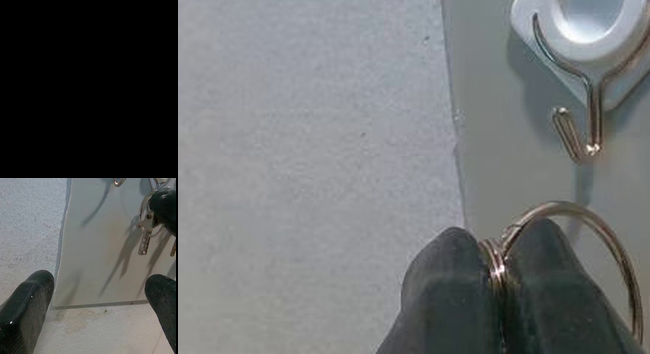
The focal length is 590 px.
Query: Along the viewing direction, how far away is the empty hook located at (599, 97)?
Result: In this image, the depth of the empty hook located at (599, 97) is roughly 14.4 cm.
Query: Find the distance between point (224, 132) and the camera.
Result: Point (224, 132) appears at a camera distance of 28.8 cm.
Query: Depth ordering question: point (420, 229) in front of point (643, 4) relative to the camera? Return a boolean.
Result: false
Query: Find the depth of point (295, 87).
Result: Relative to the camera, point (295, 87) sits at a depth of 24.3 cm.
Query: Estimate the camera's range to point (466, 51).
Result: The distance from the camera to point (466, 51) is 17.7 cm.
Query: Is point (232, 44) further away from the camera than point (543, 322)? Return a boolean.
Result: true
Query: need distance the empty hook located at (599, 97) to point (224, 132)
Result: The real-world distance between the empty hook located at (599, 97) and point (224, 132) is approximately 19.7 cm.
Query: how far point (543, 322) from point (420, 229)
Result: From point (543, 322) to point (420, 229) it is 13.5 cm.
